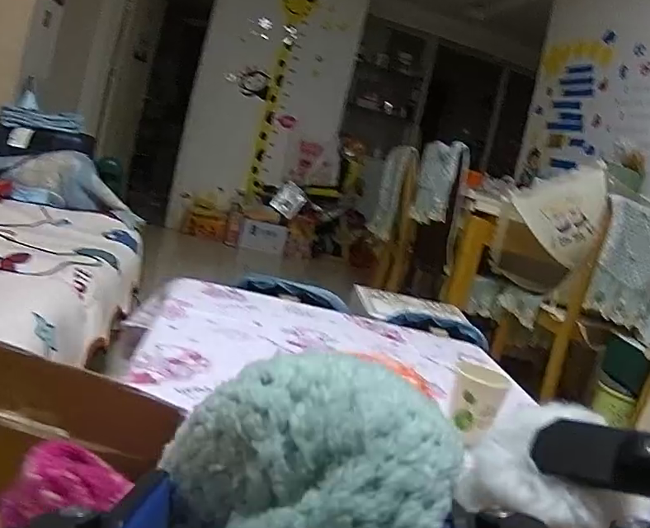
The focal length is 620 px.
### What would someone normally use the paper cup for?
Holding a drink

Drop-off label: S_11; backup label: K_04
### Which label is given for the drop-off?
S_11

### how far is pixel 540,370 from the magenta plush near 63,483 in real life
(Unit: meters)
2.05 m

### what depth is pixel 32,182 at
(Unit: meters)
1.54 m

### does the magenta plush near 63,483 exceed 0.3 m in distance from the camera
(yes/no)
No

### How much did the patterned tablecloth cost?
Can't tell the price from a photo

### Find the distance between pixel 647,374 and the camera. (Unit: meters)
1.58 m

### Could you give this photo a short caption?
Fluffy items by a table in a home

